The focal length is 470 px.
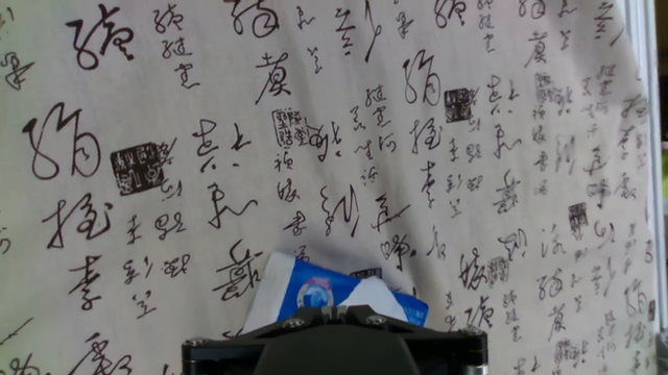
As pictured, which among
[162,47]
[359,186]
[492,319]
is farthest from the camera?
[492,319]

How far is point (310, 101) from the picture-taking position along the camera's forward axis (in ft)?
1.238

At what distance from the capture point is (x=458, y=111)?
1.477 feet

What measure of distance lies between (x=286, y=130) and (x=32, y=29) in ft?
0.575

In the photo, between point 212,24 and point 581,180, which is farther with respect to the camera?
point 581,180

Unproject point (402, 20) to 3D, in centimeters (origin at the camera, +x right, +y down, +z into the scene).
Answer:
(5.6, -15.2, 41.2)

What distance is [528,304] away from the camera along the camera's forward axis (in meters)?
0.522

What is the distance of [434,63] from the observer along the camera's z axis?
0.432 meters

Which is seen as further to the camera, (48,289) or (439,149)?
(439,149)

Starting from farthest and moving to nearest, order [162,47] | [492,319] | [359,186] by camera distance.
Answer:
1. [492,319]
2. [359,186]
3. [162,47]

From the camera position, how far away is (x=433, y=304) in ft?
1.465

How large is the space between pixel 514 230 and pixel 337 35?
27.4 centimetres

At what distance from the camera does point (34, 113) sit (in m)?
0.292

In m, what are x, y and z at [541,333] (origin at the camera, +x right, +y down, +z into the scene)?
(0.229, 0.158, 0.534)

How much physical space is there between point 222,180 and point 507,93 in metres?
0.302

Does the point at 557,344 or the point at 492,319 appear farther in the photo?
the point at 557,344

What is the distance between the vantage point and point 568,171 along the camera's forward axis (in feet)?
1.744

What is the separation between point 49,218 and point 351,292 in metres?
0.204

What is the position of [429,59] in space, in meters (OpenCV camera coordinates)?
(0.083, -0.122, 0.429)

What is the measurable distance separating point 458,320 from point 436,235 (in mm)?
90

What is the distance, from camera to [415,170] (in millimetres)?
431

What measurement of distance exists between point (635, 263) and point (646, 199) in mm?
82

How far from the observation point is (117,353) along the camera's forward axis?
0.328 metres
